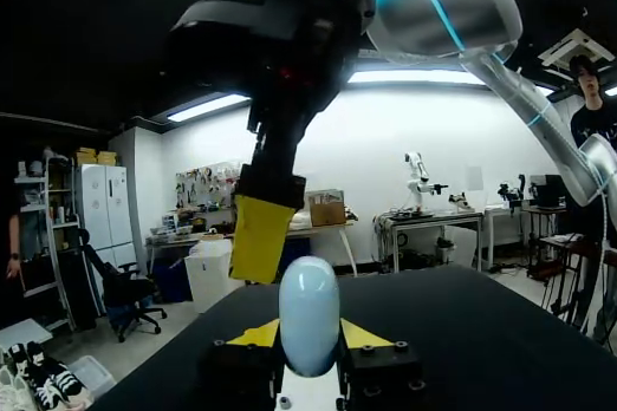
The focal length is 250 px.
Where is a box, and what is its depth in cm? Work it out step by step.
Pixel: (326, 202)
Endpoints: (324, 190), (328, 225)
Size in pixels = sqrt((328 - 324)**2 + (225 - 190)**2) = 35 px
True size ~ 35.7 cm
Distance = focal length * true size / size in pixels = 250 * 35.7 / 35 = 255.0 cm
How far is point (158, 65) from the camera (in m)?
2.424
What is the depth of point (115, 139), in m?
2.882
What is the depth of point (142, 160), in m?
3.009
